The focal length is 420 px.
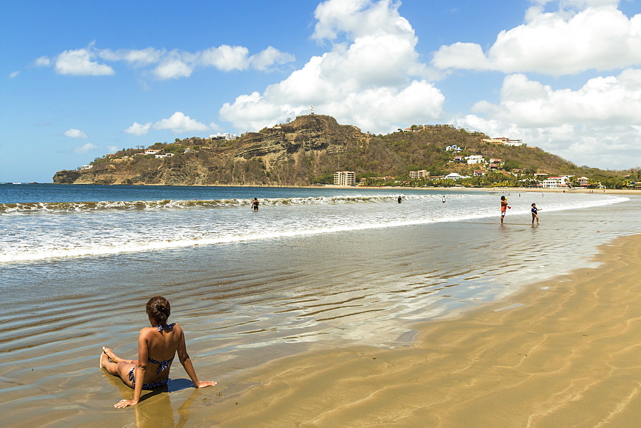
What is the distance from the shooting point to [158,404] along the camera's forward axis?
365 cm

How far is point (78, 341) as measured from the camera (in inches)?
202

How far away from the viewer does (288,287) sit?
27.0ft

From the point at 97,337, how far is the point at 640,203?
6439 centimetres

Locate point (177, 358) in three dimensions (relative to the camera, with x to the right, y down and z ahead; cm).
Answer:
(-162, 164, 481)

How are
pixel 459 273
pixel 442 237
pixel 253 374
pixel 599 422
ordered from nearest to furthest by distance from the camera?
pixel 599 422, pixel 253 374, pixel 459 273, pixel 442 237

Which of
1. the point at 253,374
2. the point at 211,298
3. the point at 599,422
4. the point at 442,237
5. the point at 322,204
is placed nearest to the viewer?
the point at 599,422

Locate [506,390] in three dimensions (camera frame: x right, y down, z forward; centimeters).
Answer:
(164, 155, 373)

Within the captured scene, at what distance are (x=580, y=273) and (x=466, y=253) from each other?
11.9ft

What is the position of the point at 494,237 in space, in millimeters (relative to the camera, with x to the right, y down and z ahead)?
(6998, 941, 17047)

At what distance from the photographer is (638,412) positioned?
3301mm

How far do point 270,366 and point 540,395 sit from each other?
2.50m

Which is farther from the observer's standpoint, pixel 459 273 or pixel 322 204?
pixel 322 204

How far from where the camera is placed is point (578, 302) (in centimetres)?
688

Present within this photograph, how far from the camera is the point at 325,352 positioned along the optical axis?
4.74 m

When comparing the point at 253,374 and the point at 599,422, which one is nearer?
the point at 599,422

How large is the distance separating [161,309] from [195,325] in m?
2.06

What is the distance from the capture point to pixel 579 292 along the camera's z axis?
7.59 m

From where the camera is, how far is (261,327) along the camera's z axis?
5.68 meters

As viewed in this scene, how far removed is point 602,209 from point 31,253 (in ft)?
145

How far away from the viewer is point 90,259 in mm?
11508

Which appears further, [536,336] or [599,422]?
[536,336]

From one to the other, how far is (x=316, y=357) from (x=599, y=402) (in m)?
2.57
